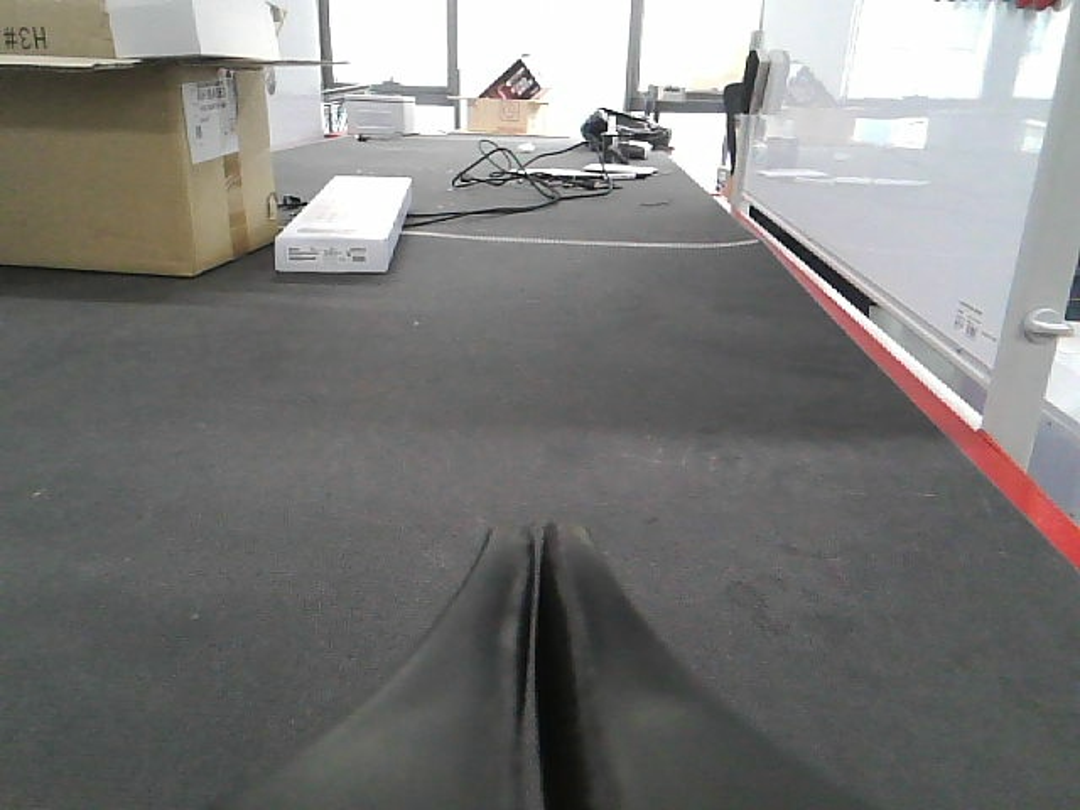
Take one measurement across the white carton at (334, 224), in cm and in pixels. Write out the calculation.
Real span ≈ 14.6 cm
Edge pixels: (291, 224), (402, 224)
Span in pixels = 402 - 291 = 111 px
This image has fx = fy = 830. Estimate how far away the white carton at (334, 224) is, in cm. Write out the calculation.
Distance from the camera = focal length * real span / span in pixels = 830 * 14.6 / 111 = 109.2 cm
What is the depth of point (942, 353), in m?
0.745
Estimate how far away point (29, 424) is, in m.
0.599
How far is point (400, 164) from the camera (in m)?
2.298
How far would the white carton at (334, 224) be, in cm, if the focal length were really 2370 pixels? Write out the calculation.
Distance from the camera = focal length * real span / span in pixels = 2370 * 14.6 / 111 = 311.7 cm
